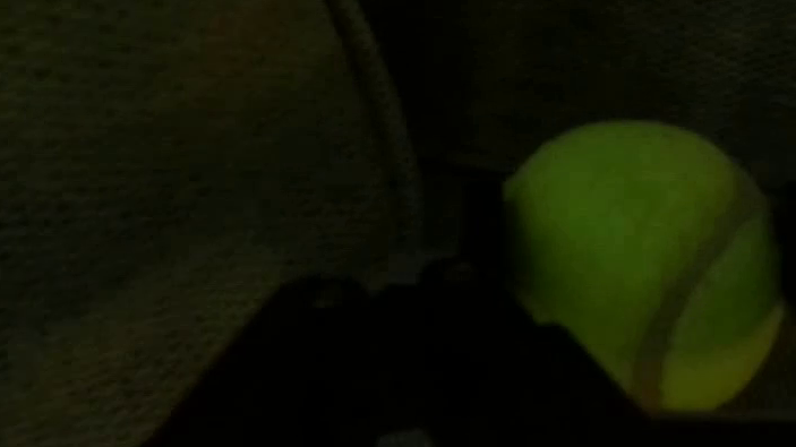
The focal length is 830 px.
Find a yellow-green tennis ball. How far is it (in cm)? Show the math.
Pixel: (642, 245)
Edge pixels: (532, 156), (769, 350)
Apparent size = √((769 - 532)² + (350 - 156)²) = 306 px
True size ≈ 5.8 cm
Depth = focal length × true size / apparent size = 830 × 5.8 / 306 = 15.7 cm
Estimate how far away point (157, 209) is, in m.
0.164
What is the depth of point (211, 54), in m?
0.163
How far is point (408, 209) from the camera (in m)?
0.232
